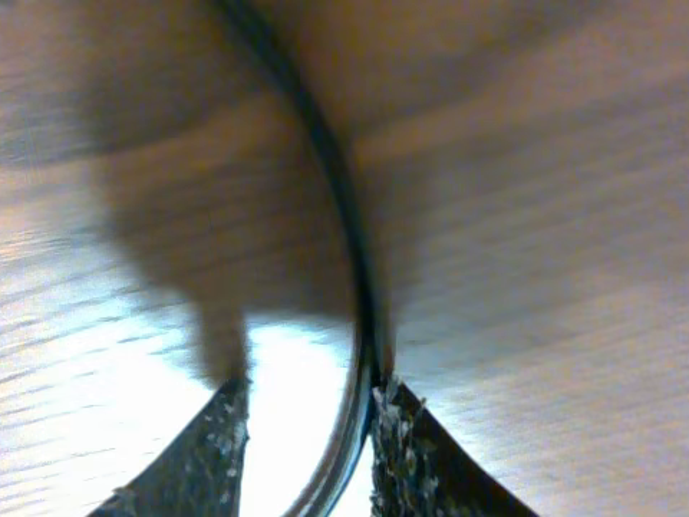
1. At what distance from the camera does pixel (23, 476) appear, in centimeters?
I'd say 9.3 cm.
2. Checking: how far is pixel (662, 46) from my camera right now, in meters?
Its depth is about 0.068 m.
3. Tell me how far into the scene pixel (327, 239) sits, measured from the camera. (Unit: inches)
It's about 3.0 in away.
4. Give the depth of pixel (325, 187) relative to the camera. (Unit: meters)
It's 0.072 m away.
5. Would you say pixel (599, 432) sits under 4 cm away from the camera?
no
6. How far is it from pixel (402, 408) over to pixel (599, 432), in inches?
The distance is about 2.0 in.
